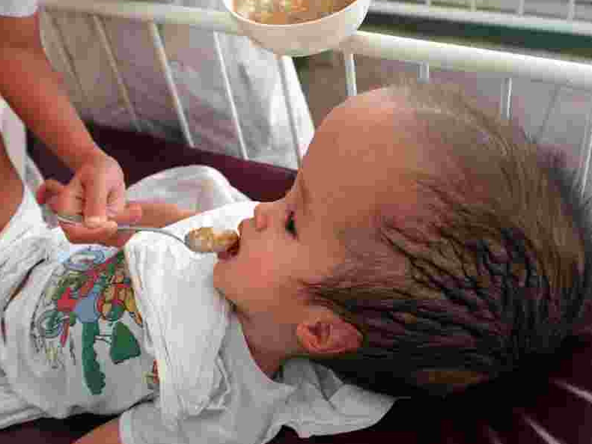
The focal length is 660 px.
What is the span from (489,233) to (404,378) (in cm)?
21

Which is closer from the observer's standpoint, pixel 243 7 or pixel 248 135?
pixel 243 7

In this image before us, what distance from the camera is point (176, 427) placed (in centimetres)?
77

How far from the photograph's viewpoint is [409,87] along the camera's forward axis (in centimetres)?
68

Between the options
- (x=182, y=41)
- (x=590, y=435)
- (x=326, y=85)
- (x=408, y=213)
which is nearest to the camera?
(x=408, y=213)

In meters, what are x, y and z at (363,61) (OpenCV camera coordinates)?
(0.19, -0.44, 1.83)

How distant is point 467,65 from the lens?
74cm

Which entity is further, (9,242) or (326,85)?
(326,85)

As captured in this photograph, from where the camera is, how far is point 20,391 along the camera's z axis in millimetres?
873

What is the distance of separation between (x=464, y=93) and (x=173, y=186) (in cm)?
57

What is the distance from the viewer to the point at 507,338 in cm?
67

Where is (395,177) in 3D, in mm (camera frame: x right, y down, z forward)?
(93, -42, 620)

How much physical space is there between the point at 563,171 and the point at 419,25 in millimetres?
1333

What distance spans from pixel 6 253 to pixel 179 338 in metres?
0.34

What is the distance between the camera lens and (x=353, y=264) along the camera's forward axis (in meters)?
0.65

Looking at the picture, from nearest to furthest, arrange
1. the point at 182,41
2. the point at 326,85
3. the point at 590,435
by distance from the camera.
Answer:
the point at 590,435 → the point at 182,41 → the point at 326,85

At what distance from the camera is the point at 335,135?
2.19ft

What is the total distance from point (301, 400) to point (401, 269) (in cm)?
29

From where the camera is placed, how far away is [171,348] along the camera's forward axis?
2.49 ft

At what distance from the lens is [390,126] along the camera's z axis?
636 millimetres

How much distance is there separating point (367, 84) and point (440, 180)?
1149 millimetres

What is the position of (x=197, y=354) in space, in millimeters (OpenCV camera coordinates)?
(-113, 153, 761)

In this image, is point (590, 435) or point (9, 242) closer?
point (590, 435)
